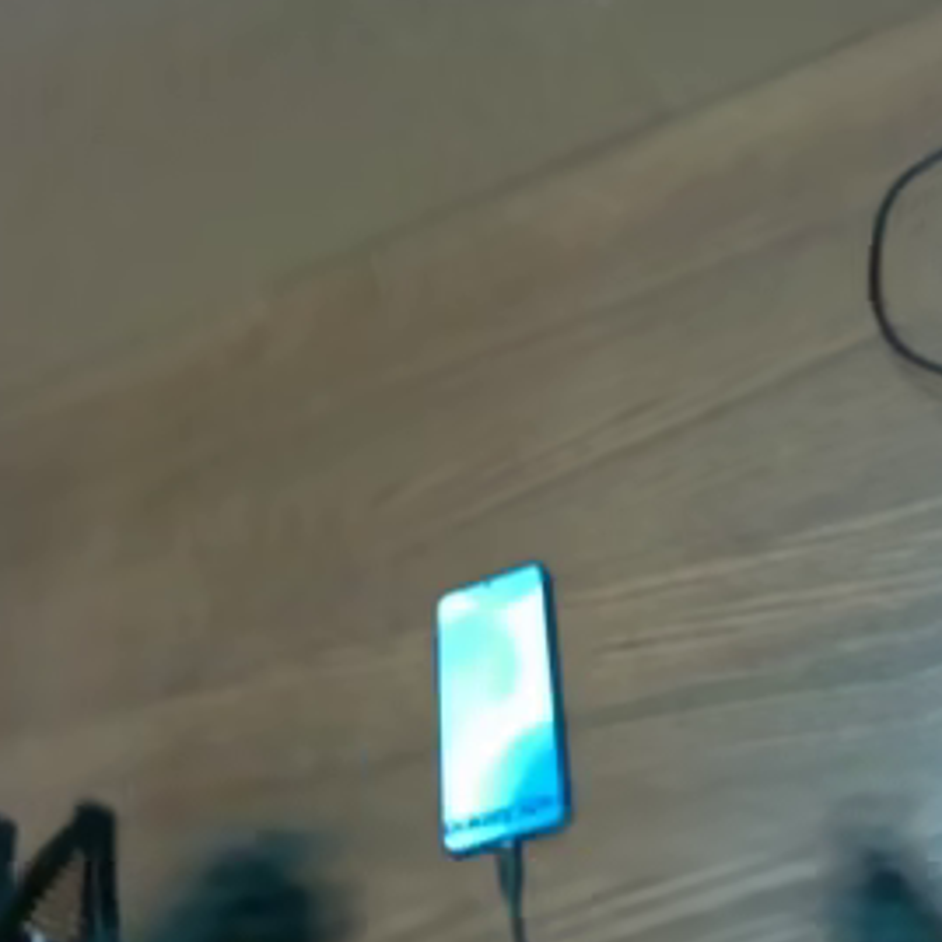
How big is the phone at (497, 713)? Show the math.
Real size ≈ 15.5 cm
Endpoints: (487, 578), (508, 840)
Apparent size = √((508 - 487)² + (840 - 578)²) = 263 px
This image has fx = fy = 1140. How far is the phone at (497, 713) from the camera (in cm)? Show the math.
Depth = focal length · real size / apparent size = 1140 · 15.5 / 263 = 67.2 cm
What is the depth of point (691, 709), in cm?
58.8
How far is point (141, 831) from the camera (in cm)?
72.1
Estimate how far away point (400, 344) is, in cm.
84.8
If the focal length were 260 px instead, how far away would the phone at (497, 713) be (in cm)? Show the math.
Depth = focal length · real size / apparent size = 260 · 15.5 / 263 = 15.3 cm
